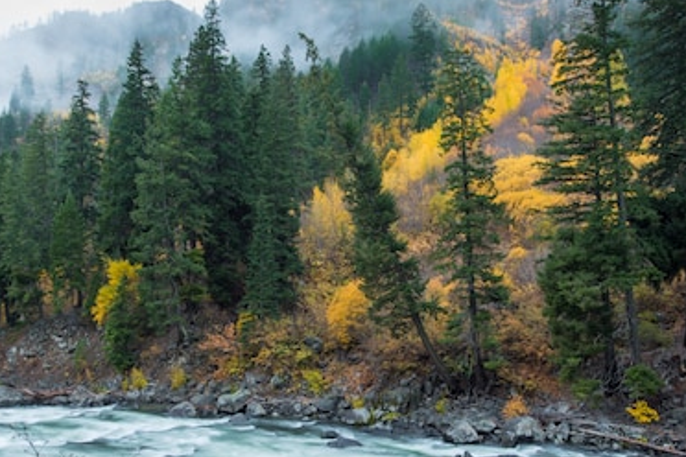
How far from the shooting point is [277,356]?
28.7 metres

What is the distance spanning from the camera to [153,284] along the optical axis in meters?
32.1

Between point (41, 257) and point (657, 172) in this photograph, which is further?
point (41, 257)

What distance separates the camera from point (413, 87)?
2599 inches

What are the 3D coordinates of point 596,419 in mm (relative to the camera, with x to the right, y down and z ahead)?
(8078, 6102, 18333)

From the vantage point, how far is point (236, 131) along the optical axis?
36631 millimetres

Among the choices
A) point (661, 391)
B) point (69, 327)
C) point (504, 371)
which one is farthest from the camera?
point (69, 327)

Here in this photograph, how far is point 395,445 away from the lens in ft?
62.1

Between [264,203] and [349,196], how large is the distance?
10.3m

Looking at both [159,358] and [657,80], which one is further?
[159,358]

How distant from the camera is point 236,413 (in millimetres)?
25265

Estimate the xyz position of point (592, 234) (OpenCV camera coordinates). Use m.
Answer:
(7.70, 0.22, 18.08)

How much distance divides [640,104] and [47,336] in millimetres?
37306

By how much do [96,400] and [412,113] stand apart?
143 feet

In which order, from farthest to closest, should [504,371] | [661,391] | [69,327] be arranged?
[69,327] > [504,371] > [661,391]

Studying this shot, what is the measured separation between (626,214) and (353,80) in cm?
6427

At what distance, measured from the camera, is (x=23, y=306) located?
41332 mm

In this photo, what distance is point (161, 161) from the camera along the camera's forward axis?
3120 cm

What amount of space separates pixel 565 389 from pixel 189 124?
2395 centimetres

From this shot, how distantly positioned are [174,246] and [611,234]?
73.4ft

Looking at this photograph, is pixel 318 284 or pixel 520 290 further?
pixel 318 284

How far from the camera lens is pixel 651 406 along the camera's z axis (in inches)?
697

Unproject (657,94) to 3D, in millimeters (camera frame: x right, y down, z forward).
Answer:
(10041, -4244, 19041)
